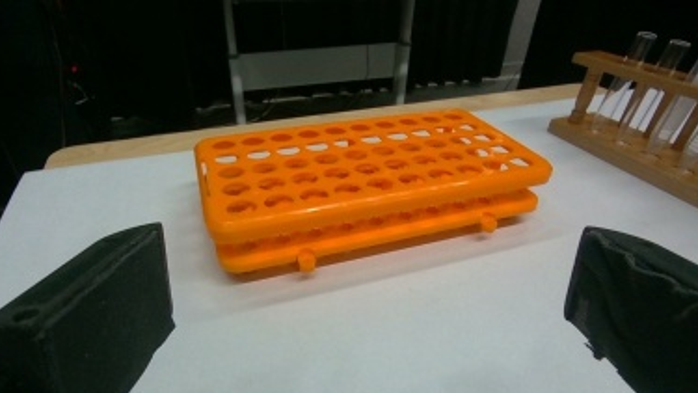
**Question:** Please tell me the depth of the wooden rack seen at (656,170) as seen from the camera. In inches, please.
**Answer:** About 14.2 inches

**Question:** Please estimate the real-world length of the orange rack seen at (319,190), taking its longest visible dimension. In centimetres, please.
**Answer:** About 23.9 centimetres

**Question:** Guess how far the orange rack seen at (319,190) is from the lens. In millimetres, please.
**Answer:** About 260 millimetres

